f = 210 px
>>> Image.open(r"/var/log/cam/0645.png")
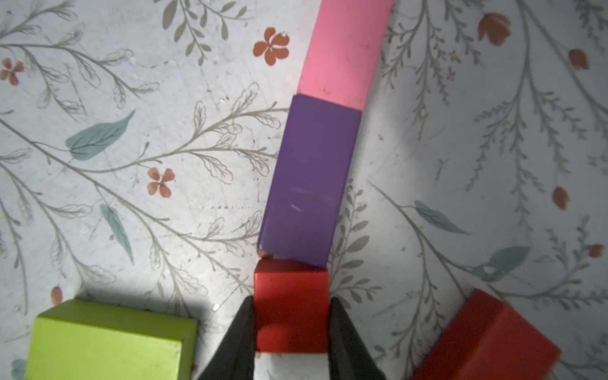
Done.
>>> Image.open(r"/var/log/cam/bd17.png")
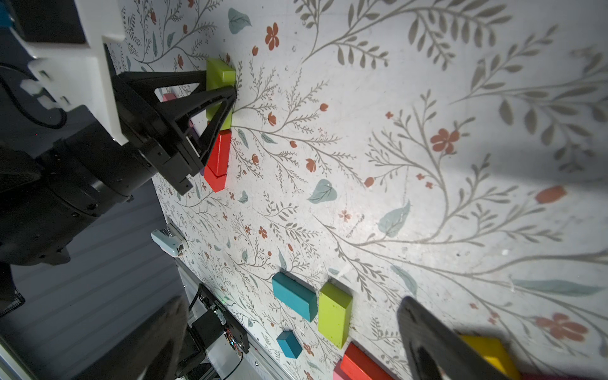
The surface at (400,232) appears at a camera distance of 15.1 cm.
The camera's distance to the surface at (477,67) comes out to 10.0 cm.
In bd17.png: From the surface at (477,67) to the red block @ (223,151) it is 23.6 cm.
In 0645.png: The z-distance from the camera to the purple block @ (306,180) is 8.3 cm.
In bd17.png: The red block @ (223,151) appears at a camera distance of 26.0 cm.
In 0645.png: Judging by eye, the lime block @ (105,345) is 8.3 cm from the camera.
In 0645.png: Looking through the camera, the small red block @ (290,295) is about 8.4 cm away.
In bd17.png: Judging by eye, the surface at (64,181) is 15.5 cm from the camera.
